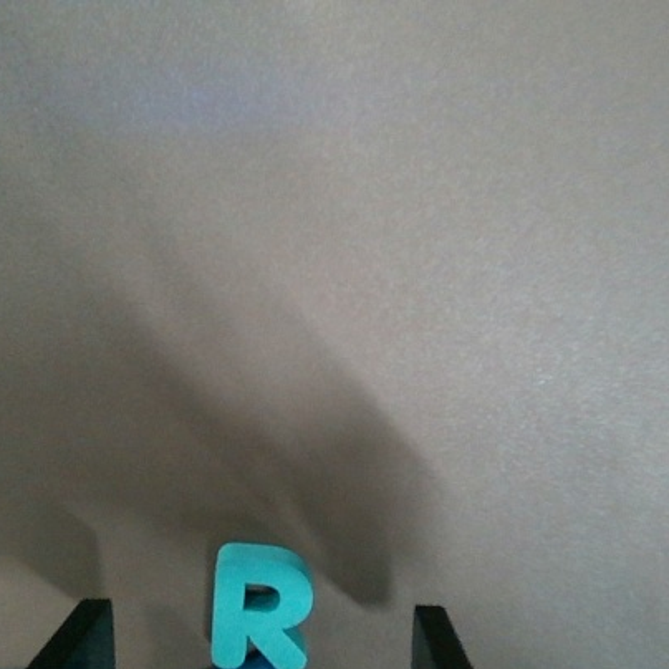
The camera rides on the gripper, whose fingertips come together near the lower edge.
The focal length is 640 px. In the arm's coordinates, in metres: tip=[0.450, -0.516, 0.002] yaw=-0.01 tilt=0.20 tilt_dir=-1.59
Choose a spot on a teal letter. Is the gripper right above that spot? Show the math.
Teal letter: pixel (262, 587)
Where the gripper would land: (262, 647)
Offset right in the image ≈ 0.000 m
Offset up in the image ≈ 0.014 m
Image right, in the arm's axes = (cos(yaw), sin(yaw)) = (cos(-0.01), sin(-0.01)) = (1.000, -0.010)
Image up, in the arm's axes = (-sin(yaw), cos(yaw)) = (0.010, 1.000)
Move = offset right × image right + offset up × image up = 0.000 × (1.000, -0.010) + 0.014 × (0.010, 1.000) = (0.000, 0.014) m
New position = tip + move = (0.450, -0.516) + (0.000, 0.014) = (0.450, -0.502) m
Distance to move = √(0.000² + 0.014²) = 0.014 m
Lined up (within 0.02 m)? 0.014 < 0.02, so yes
